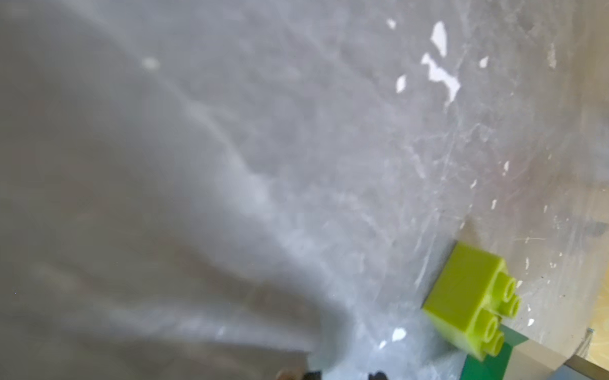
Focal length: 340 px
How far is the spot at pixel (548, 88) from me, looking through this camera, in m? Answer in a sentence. The spot at pixel (548, 88) lies at roughly 0.163 m from the camera.
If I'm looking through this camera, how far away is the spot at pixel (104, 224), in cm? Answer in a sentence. The spot at pixel (104, 224) lies at roughly 5.6 cm from the camera.
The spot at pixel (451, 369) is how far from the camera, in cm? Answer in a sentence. Relative to the camera, the spot at pixel (451, 369) sits at a depth of 16.0 cm.
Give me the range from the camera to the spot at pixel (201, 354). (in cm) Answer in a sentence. The spot at pixel (201, 354) lies at roughly 7.1 cm from the camera.
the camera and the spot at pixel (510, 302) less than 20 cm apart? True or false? true
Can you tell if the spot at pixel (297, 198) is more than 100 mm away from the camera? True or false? false
